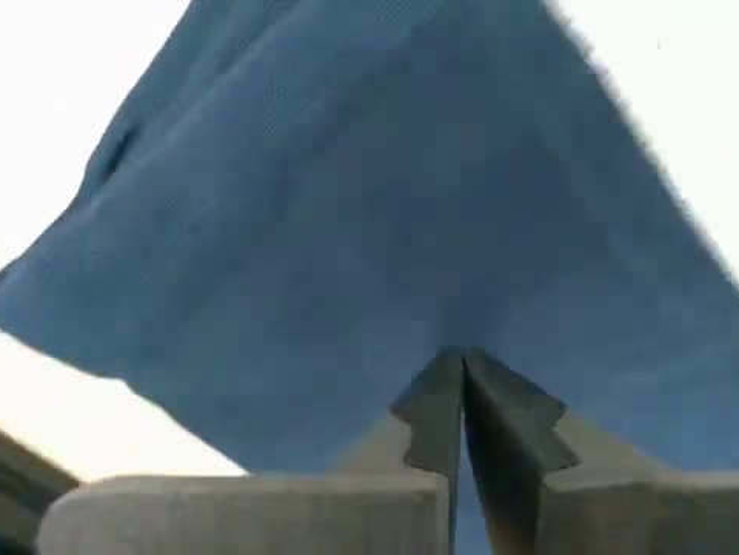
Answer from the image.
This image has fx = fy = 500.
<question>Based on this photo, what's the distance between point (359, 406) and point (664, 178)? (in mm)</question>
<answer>96 millimeters.</answer>
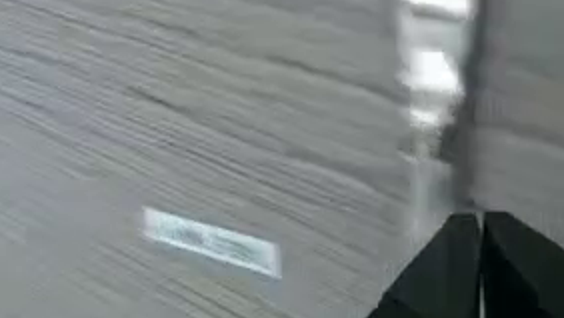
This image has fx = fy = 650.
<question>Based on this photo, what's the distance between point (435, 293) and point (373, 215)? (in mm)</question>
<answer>66 millimeters.</answer>
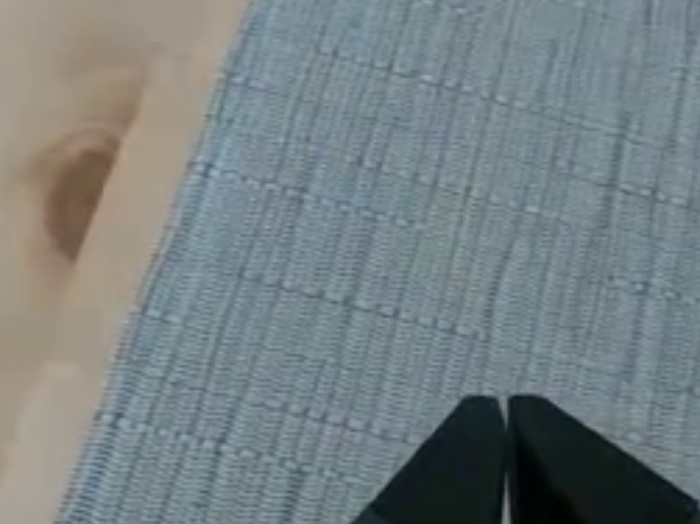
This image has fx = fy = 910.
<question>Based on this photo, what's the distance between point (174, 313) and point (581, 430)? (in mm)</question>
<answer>112 millimeters.</answer>
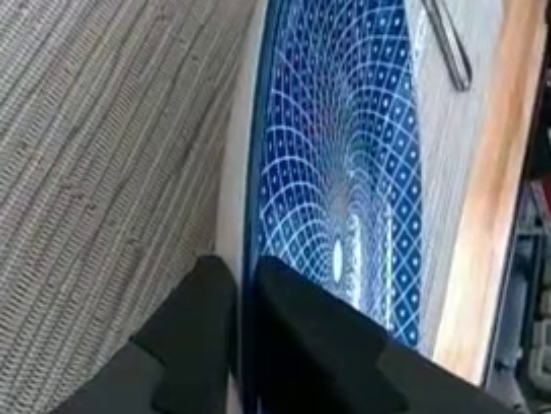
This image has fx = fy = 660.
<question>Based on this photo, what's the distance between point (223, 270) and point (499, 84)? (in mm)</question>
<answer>413 millimeters.</answer>
